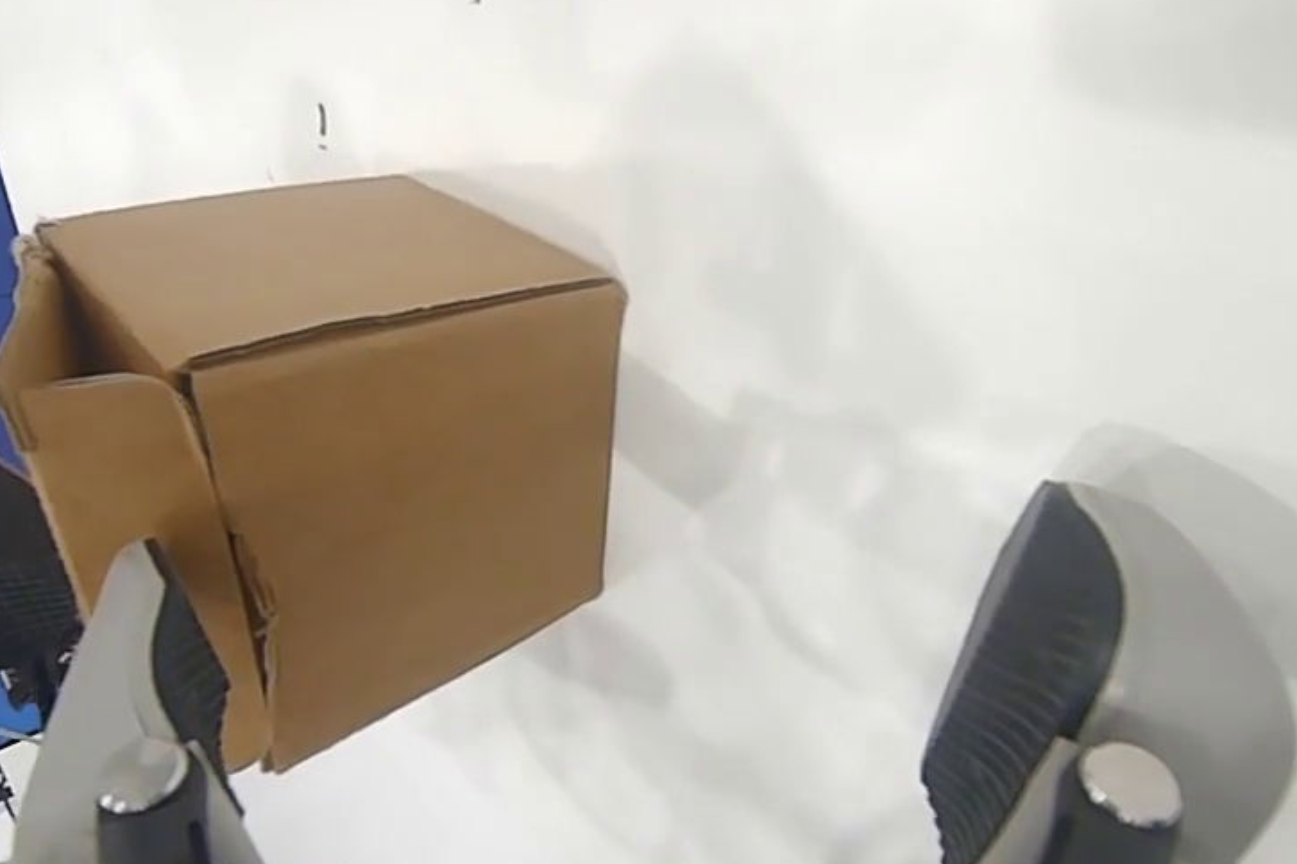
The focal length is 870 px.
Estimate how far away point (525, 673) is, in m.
0.240
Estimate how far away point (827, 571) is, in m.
0.151
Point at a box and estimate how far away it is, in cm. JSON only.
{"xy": [372, 428], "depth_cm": 13.1}
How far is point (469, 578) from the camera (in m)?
0.160
